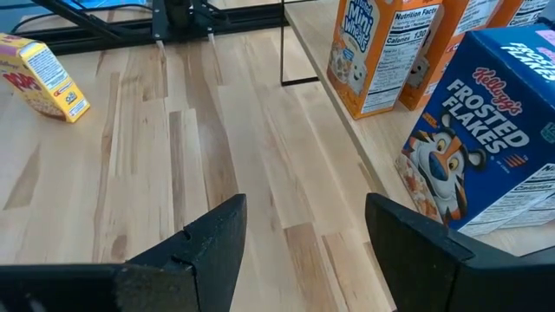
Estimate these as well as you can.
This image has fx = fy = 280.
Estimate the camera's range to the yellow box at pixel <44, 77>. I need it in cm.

That's 39.3 centimetres.

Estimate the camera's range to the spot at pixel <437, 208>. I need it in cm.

That's 18.9 centimetres.

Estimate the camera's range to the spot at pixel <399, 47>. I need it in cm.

That's 20.9 centimetres.

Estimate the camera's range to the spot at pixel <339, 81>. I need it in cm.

That's 28.0 centimetres.

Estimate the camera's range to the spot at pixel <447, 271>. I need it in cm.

That's 6.1 centimetres.

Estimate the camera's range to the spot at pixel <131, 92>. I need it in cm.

That's 50.6 centimetres.

